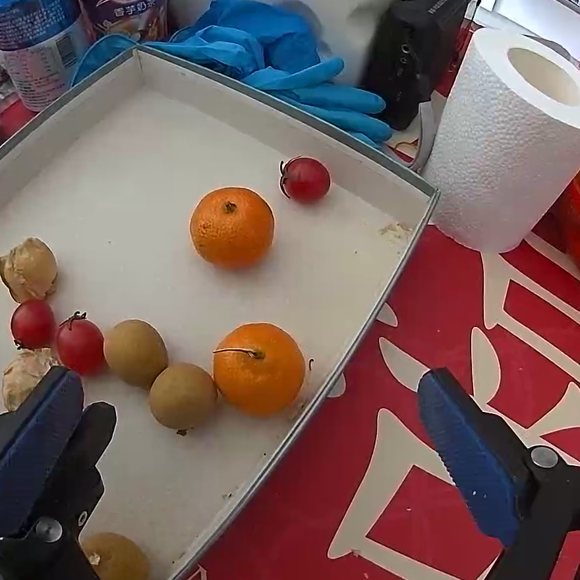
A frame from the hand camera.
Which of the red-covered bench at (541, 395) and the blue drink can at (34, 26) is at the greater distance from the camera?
the blue drink can

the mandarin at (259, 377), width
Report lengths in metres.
0.03 metres

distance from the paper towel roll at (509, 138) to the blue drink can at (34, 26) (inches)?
11 inches

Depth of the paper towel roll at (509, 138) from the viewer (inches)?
6 inches

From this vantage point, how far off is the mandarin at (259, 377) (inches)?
6 inches

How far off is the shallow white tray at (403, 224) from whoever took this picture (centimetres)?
20 centimetres

